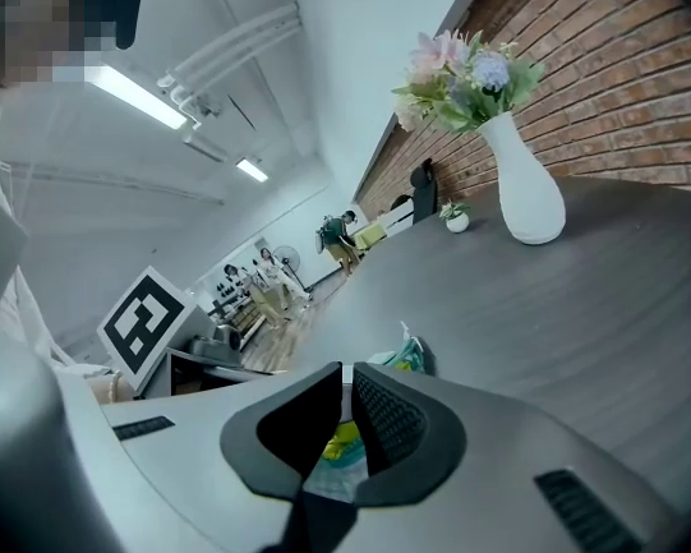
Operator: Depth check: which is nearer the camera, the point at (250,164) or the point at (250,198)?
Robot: the point at (250,164)
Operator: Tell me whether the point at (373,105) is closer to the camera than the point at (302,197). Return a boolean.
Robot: true
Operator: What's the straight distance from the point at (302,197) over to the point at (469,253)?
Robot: 500 cm
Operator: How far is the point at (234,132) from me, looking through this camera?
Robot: 234 cm
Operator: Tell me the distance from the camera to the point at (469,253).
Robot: 35 cm
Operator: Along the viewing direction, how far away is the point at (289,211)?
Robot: 478 cm
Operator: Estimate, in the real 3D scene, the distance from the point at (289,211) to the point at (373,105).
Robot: 404 cm
